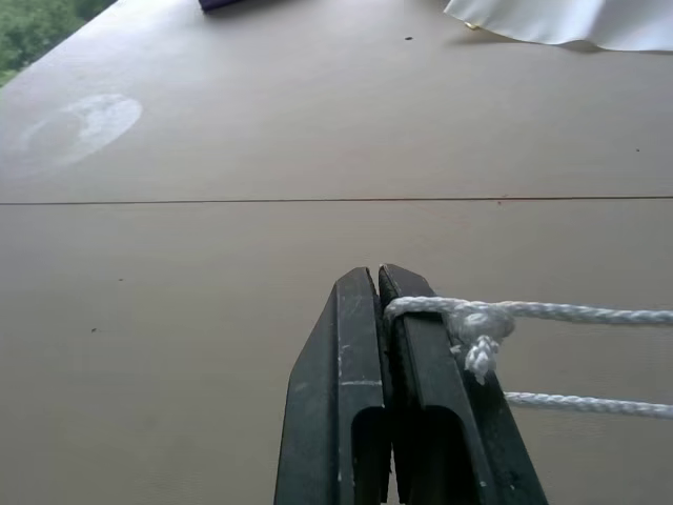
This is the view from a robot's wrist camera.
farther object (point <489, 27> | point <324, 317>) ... Point <489, 27>.
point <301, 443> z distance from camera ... 55 mm.
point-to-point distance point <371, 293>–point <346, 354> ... 18 mm.
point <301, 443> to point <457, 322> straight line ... 31 mm.
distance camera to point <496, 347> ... 64 mm.
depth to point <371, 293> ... 81 mm.
